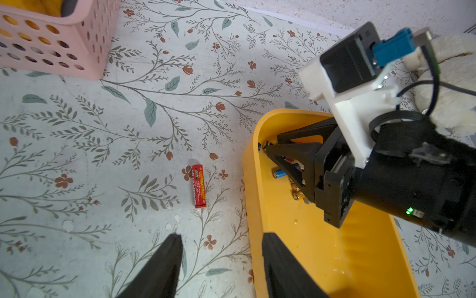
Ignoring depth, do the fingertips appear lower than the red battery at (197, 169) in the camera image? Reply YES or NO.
YES.

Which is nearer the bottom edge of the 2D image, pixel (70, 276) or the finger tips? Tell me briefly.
Pixel (70, 276) is closer to the bottom edge than the finger tips.

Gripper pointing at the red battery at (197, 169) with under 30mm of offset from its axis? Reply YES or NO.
NO

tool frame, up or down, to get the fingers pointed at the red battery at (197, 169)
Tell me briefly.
Go down.

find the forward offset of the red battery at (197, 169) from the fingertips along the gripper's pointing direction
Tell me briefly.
108mm.

